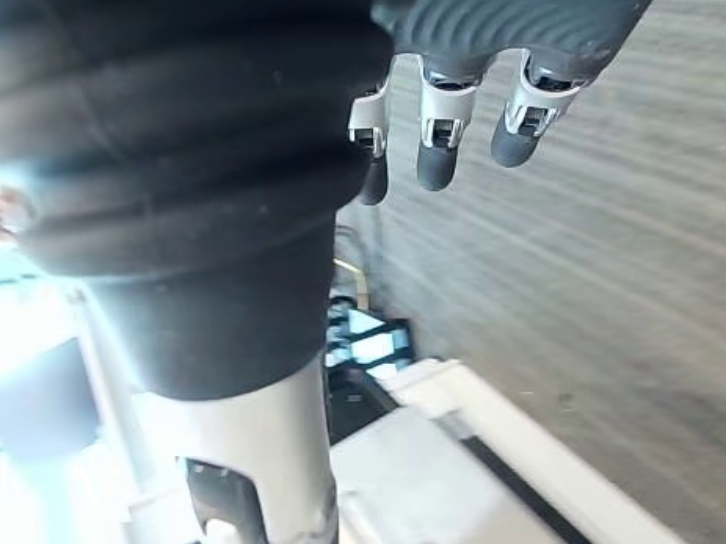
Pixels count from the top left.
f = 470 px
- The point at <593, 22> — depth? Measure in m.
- ~0.097 m
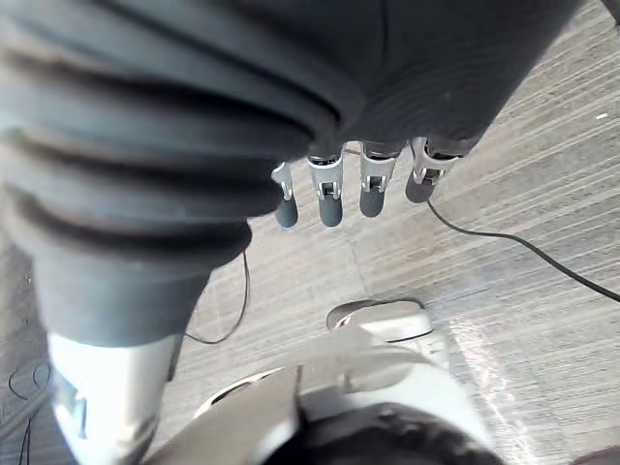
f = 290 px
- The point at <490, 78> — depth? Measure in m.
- ~0.072 m
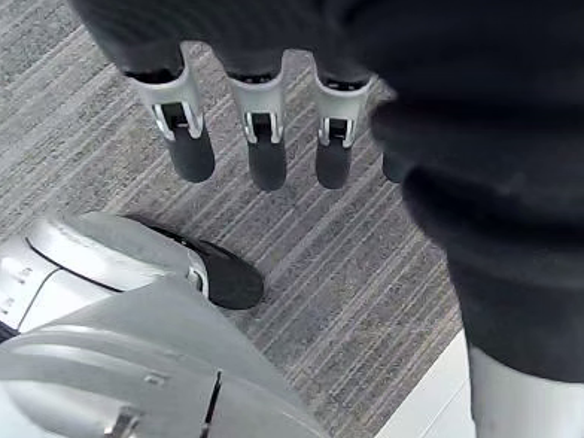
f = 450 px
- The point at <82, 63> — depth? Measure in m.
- ~0.568 m
